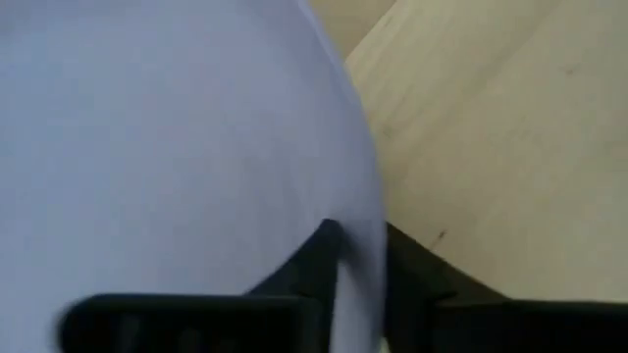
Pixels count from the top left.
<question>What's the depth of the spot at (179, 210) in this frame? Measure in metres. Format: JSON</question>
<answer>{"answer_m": 0.128}</answer>
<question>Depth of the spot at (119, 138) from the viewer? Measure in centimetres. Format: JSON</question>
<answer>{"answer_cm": 13.1}</answer>
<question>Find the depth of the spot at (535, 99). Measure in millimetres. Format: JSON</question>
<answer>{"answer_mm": 115}</answer>
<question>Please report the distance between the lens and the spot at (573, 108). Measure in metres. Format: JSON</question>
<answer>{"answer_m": 0.115}</answer>
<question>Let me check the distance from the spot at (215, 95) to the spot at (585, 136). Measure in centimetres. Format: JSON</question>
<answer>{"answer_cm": 14.1}</answer>
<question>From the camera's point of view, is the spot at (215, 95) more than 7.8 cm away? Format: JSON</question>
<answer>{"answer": true}</answer>
